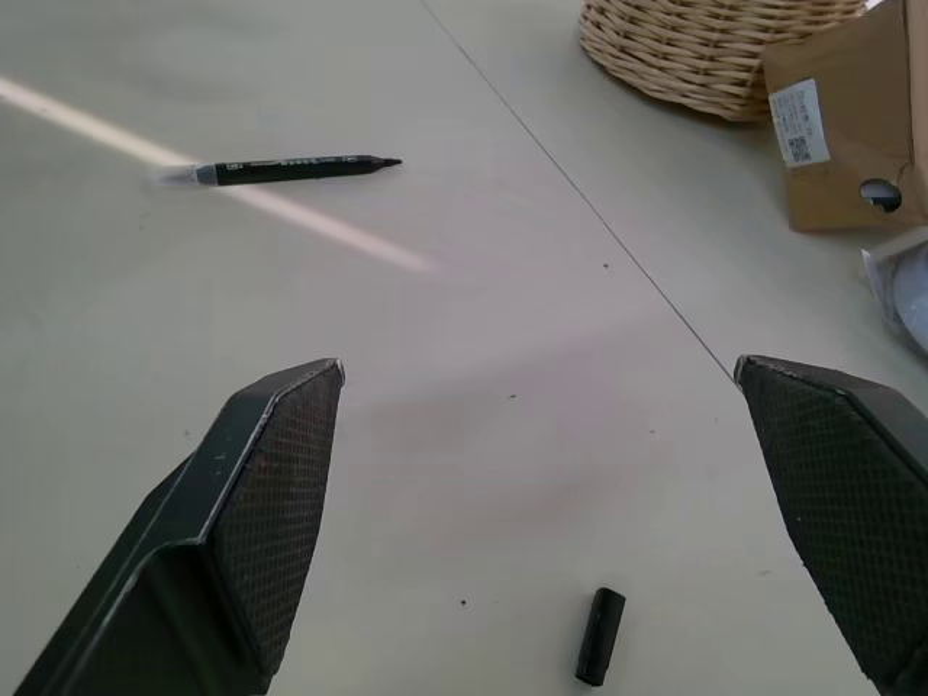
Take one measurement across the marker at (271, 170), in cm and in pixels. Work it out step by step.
Real size ≈ 13.6 cm
Endpoints: (158, 177), (397, 164)
Size in the image = √((397 − 158)² + (177 − 164)²) = 239 px
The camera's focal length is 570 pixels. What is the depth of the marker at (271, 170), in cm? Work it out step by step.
Depth = focal length × real size / size in the image = 570 × 13.6 / 239 = 32.4 cm
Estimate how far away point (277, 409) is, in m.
0.07
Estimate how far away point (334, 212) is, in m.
0.32
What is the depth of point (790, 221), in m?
0.39
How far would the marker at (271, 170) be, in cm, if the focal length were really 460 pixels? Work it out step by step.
Depth = focal length × real size / size in the image = 460 × 13.6 / 239 = 26.2 cm
